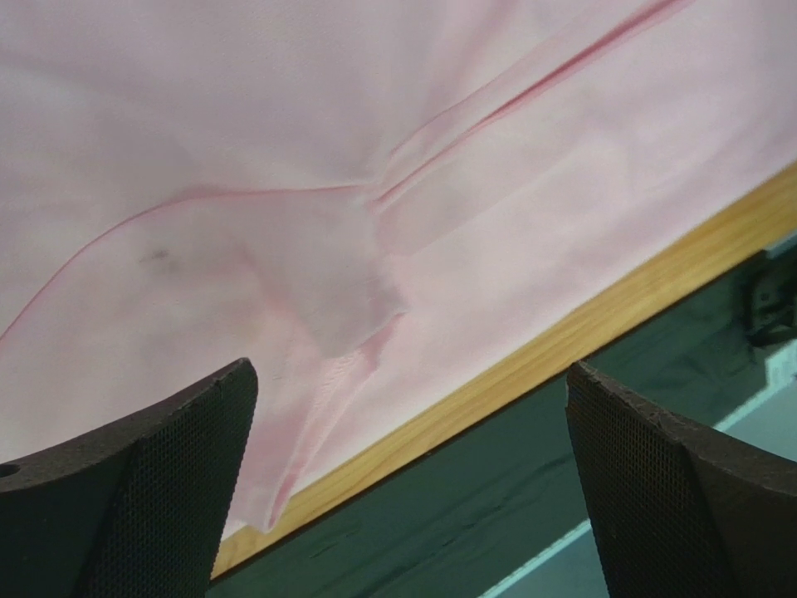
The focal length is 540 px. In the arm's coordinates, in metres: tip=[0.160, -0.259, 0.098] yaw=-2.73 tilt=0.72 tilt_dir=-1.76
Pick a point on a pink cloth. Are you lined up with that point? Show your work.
Pink cloth: pixel (325, 188)
Where the gripper would land if lowered vertically: (317, 291)
Error right in the image ≈ 0.004 m
Error up in the image ≈ 0.042 m
Image right, in the arm's axes = (cos(yaw), sin(yaw)) = (cos(-2.73), sin(-2.73)) = (-0.916, -0.400)
Image up, in the arm's axes = (-sin(yaw), cos(yaw)) = (0.400, -0.916)
Move = error right × image right + error up × image up = 0.004 × (-0.916, -0.400) + 0.042 × (0.400, -0.916) = (0.013, -0.040) m
Goal = tip + move = (0.160, -0.259) + (0.013, -0.040) = (0.173, -0.299) m
Distance to move = √(0.013² + (-0.040)²) = 0.042 m
Lined up (within 0.02 m)? 0.042 ≥ 0.02, so no
